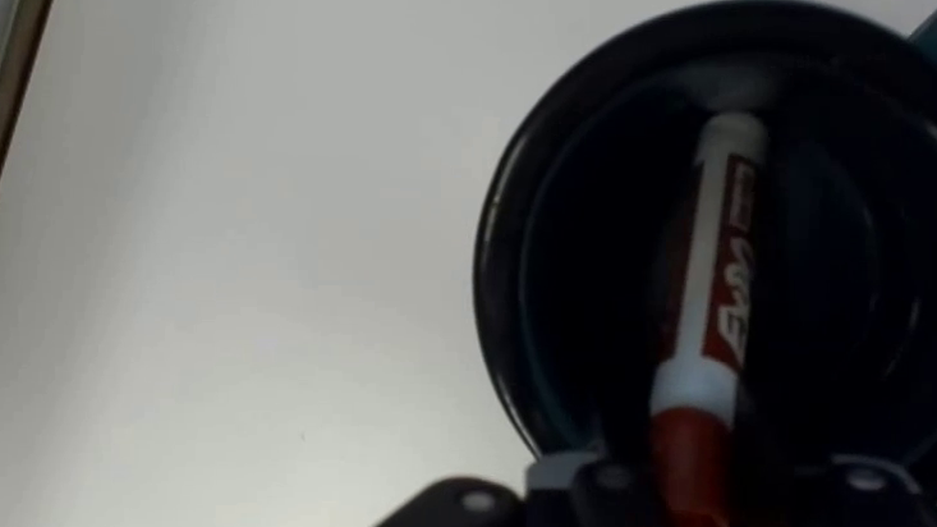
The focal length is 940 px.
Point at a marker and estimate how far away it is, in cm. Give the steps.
Pixel: (692, 390)
Opposite edges: (664, 329), (747, 337)
Apparent span = √((747 − 664)² + (337 − 329)²) = 83 px
Real span ≈ 1.6 cm
Depth = focal length × real span / apparent span = 940 × 1.6 / 83 = 18.1 cm
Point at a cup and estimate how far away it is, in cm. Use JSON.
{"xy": [903, 288], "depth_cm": 20.3}
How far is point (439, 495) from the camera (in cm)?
12.2
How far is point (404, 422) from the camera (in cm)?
28.6
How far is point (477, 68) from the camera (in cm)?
27.3
